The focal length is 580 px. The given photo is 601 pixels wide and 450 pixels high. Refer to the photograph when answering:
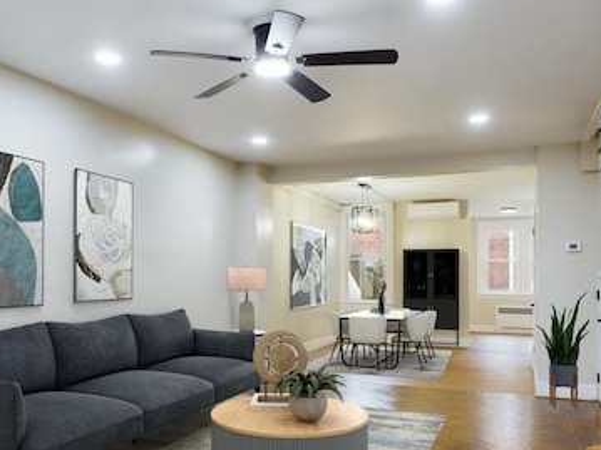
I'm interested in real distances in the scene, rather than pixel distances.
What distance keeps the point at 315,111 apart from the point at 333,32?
5.08ft

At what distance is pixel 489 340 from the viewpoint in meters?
11.0

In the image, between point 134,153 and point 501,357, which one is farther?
point 501,357

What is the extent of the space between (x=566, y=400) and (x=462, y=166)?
2.79 meters

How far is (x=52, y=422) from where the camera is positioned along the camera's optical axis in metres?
2.86

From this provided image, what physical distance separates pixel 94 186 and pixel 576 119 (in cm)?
425

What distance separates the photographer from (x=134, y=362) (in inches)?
179

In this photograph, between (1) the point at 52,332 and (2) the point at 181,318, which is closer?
(1) the point at 52,332

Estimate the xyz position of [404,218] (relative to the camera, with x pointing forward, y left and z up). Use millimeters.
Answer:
(11330, -1959, 86)

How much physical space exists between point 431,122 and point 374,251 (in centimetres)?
603

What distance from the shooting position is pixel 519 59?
4.09m

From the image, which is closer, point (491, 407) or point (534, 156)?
point (491, 407)

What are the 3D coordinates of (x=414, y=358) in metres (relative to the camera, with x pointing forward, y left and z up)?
(8.46, -1.66, -1.98)

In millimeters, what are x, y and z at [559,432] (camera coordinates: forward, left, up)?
(4569, -2048, -1653)

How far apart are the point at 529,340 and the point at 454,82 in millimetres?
7877

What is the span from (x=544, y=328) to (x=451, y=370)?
1.64 m

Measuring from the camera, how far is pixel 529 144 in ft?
21.4

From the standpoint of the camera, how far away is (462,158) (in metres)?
6.95

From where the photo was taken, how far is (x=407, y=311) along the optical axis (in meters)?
8.60

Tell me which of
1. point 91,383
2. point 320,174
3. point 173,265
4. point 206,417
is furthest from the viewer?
point 320,174

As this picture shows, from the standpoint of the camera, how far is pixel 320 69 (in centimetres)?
420

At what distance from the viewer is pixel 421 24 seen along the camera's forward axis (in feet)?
11.6

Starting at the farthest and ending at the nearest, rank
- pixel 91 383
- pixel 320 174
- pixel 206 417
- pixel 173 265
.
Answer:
pixel 320 174 > pixel 173 265 > pixel 206 417 > pixel 91 383
